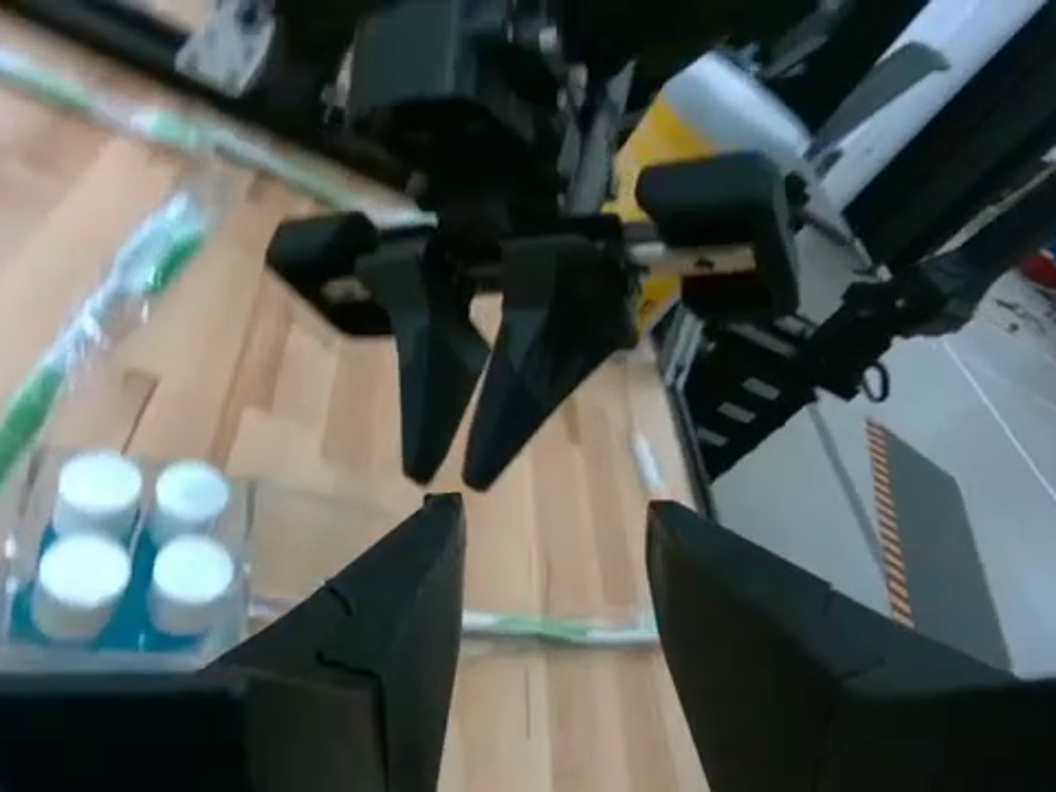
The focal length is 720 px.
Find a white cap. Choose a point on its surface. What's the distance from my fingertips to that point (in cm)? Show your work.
Where the fingertips would meet: at (558, 527), depth ≈ 11.0 cm
White cap: at (82, 570), depth ≈ 19.3 cm
Ahead = object depth - fingertip depth = 19.3 - 11.0 = 8.3 cm
Right of the fingertips ≈ -12.2 cm
Down from the fingertips ≈ 2.7 cm
Total distance = √(ahead² + right² + down²) = √(8.3² + (-12.2)² + 2.7²) = 15.0 cm
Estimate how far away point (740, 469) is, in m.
2.177
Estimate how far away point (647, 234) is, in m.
0.226
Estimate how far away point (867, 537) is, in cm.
228.5
